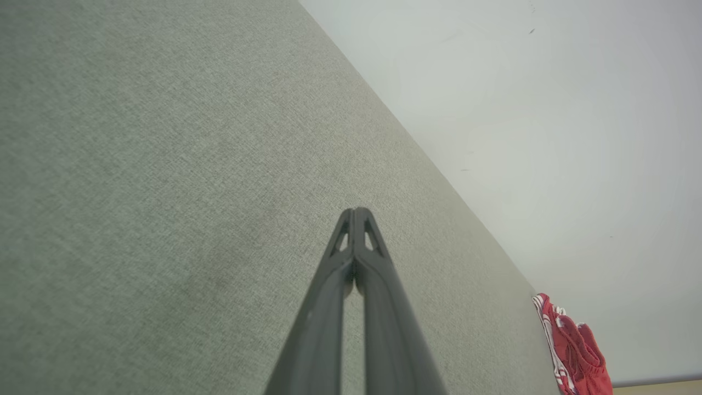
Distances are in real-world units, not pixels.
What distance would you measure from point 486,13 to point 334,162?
46.5cm

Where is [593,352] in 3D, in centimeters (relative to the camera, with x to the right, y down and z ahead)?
(43.5, 25.8, 44.8)

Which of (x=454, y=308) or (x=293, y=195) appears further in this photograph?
(x=454, y=308)

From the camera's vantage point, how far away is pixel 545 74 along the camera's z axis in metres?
0.51

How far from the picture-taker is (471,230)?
44.6 cm

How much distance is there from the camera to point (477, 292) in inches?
13.72

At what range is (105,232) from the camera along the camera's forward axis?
0.12 meters

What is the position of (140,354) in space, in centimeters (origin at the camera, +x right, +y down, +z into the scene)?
(-9.4, 6.6, 11.5)

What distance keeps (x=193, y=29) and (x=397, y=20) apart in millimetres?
434

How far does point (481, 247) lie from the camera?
0.44 m

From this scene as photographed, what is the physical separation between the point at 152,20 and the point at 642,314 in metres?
1.34

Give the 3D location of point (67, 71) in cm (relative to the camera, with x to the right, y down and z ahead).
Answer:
(-14.9, -7.3, 13.0)

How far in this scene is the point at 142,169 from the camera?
142 mm

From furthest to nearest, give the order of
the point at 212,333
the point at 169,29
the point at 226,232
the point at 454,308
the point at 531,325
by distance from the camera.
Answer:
1. the point at 531,325
2. the point at 454,308
3. the point at 169,29
4. the point at 226,232
5. the point at 212,333

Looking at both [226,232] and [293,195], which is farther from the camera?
[293,195]

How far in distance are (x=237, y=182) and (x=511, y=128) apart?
61.2 cm

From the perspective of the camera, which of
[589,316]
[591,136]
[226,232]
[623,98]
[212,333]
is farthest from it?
[589,316]

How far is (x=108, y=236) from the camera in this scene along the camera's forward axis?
124mm

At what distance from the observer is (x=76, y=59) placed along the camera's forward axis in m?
0.14

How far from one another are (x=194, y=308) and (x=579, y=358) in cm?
61.1

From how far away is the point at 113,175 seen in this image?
0.13 meters

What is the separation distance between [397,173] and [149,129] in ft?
0.84

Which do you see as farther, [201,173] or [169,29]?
[169,29]
